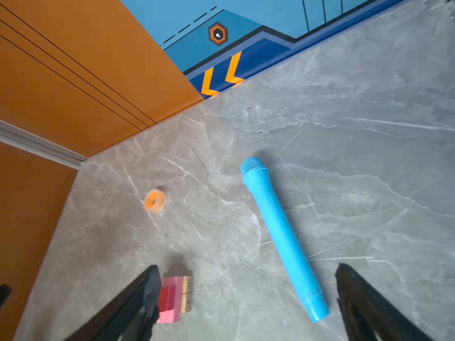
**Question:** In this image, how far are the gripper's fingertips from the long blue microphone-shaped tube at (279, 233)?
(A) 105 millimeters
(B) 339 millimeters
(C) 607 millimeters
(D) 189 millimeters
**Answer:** D

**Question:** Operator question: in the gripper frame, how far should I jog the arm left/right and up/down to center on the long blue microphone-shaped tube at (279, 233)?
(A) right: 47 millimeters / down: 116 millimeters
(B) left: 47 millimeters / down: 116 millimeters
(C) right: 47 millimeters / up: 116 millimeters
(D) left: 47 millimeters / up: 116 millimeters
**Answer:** A

